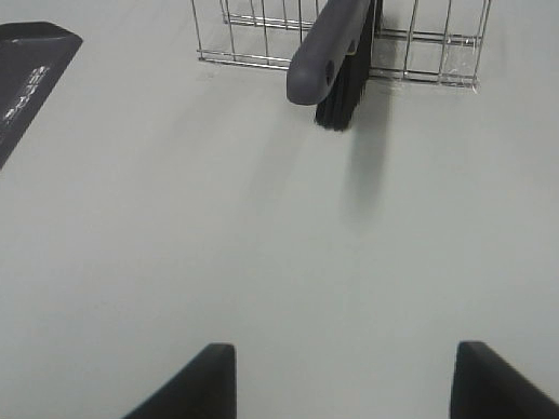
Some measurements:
Q: Quick sanity check: is the brush seen at (327, 53) closer than 10 centimetres to the end effector tips? Write 1 for yes and 0 for no.
A: 0
